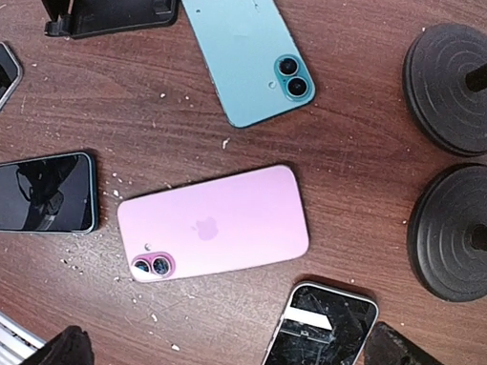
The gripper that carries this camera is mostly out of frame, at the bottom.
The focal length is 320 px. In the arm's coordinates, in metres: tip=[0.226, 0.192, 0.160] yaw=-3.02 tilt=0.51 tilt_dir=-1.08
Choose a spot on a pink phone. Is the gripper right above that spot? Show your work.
Pink phone: at (217, 225)
Where the gripper would land: (264, 259)
Error right in the picture ≈ -0.035 m
Error up in the picture ≈ 0.025 m
Picture right, in the arm's axes = (cos(yaw), sin(yaw)) = (cos(-3.02), sin(-3.02)) = (-0.993, -0.121)
Picture up, in the arm's axes = (-sin(yaw), cos(yaw)) = (0.121, -0.993)
Move = error right * picture right + error up * picture up = -0.035 * (-0.993, -0.121) + 0.025 * (0.121, -0.993) = (0.038, -0.021) m
Goal = tip + move = (0.226, 0.192) + (0.038, -0.021) = (0.264, 0.171) m
Distance to move = sqrt(0.038^2 + (-0.021)^2) = 0.043 m
Lined up (within 0.02 m)? 0.043 >= 0.02, so no
